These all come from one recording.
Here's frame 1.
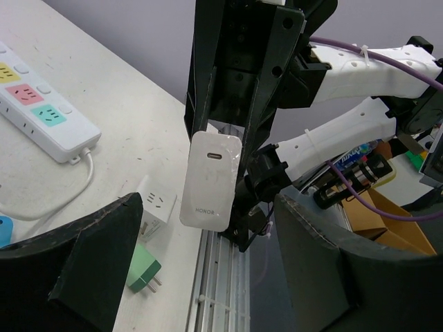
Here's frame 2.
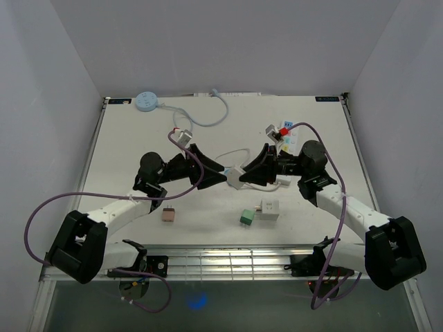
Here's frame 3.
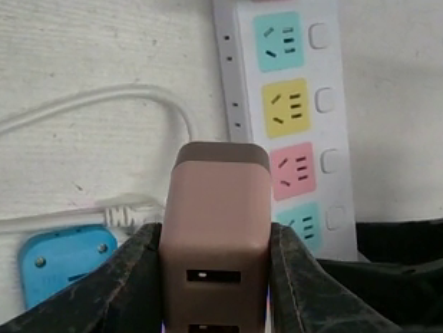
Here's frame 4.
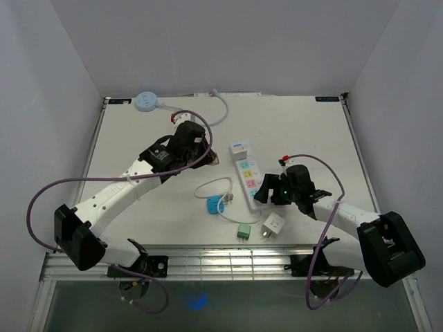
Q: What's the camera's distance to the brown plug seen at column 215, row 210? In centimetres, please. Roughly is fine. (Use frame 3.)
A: around 13 centimeters
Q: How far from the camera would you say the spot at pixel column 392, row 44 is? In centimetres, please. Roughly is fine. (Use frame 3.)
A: around 43 centimeters
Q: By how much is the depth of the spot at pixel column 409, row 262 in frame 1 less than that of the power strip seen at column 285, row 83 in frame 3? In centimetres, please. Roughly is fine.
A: 31 centimeters
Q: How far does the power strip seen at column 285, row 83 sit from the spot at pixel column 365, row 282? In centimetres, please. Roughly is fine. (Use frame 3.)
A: around 13 centimeters
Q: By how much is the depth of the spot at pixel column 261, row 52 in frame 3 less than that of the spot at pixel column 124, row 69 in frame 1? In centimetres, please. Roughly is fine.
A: 28 centimeters
